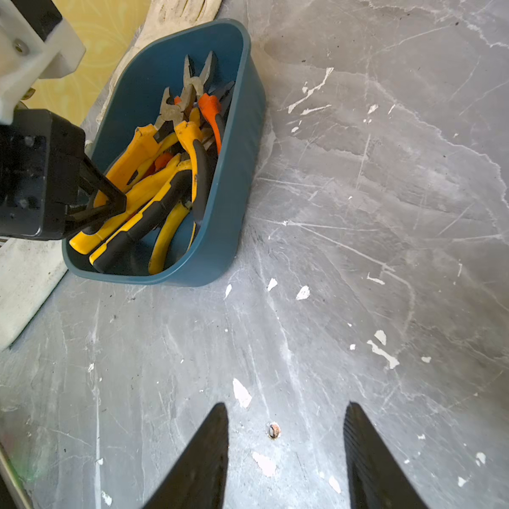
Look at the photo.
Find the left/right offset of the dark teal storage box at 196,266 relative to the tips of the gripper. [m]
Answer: Left by 0.065 m.
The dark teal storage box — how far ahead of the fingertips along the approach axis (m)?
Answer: Roughly 0.129 m.
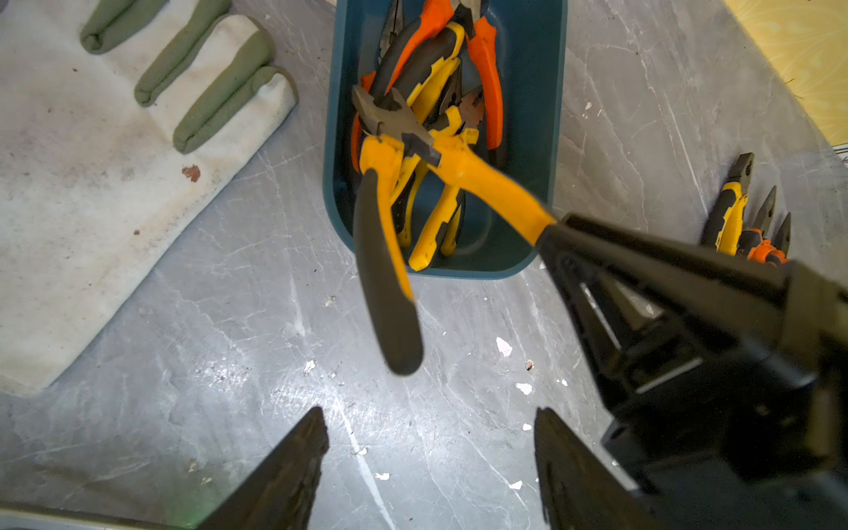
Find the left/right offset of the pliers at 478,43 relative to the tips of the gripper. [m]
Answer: Right by 0.040 m.
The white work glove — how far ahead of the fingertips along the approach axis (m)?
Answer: Roughly 0.115 m.
